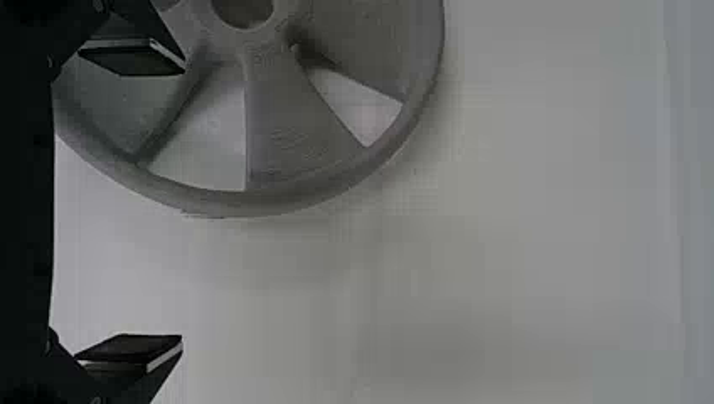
camera-to-spot at pixel [263, 305] distance: 26.6 cm
point-to-point distance the spot at pixel [263, 305]–the spot at pixel [202, 49]: 18.7 cm
lens-to-spot at pixel [549, 327] distance: 30.1 cm
extra camera distance the spot at pixel [689, 73] compared to the spot at pixel [202, 49]: 10.8 cm
the spot at pixel [549, 327]–the spot at pixel [689, 73] distance: 29.7 cm
the spot at pixel [521, 88] depth (from camera): 32.9 cm
distance from camera to the spot at pixel [362, 135]: 29.4 cm
